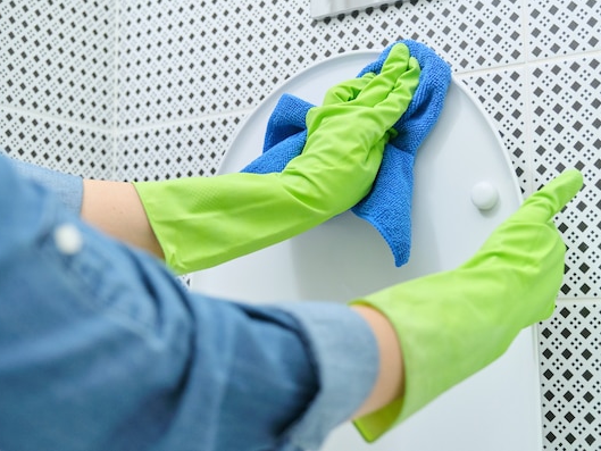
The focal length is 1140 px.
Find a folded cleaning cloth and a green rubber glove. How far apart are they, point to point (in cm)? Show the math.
Folded cleaning cloth: at (394, 156), depth ≈ 119.4 cm
Green rubber glove: at (291, 191), depth ≈ 113.2 cm
Offset in the image plane ≈ 11.3 cm
Depth offset = 119.4 - 113.2 = 6.2 cm
Total distance = √(offset in the image plane² + depth offset²) = √(11.3² + 6.2²) = 12.9 cm
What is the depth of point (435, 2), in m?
1.29
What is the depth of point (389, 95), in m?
1.20
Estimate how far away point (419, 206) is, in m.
1.19
